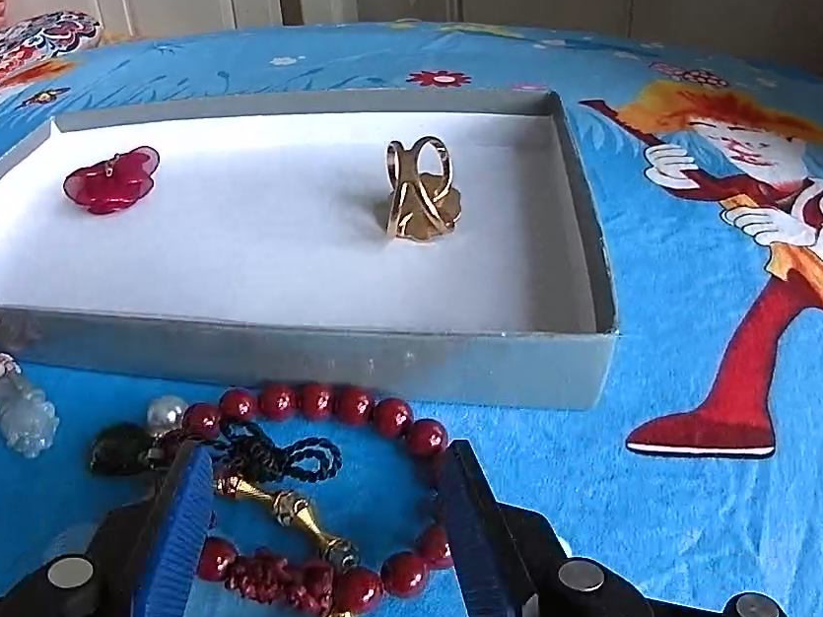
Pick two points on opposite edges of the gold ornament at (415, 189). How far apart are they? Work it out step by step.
Physical size: about 2.7 cm
Endpoints: (390, 189), (456, 189)
Apparent size = 456 - 390 = 66 px
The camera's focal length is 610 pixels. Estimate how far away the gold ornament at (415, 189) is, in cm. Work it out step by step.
Distance = focal length * physical size / apparent size = 610 * 2.7 / 66 = 25.0 cm
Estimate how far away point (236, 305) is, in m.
0.227
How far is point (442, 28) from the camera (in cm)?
46.2
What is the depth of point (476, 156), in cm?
28.4
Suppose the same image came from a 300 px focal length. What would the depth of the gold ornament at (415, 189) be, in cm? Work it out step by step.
Distance = focal length * physical size / apparent size = 300 * 2.7 / 66 = 12.3 cm
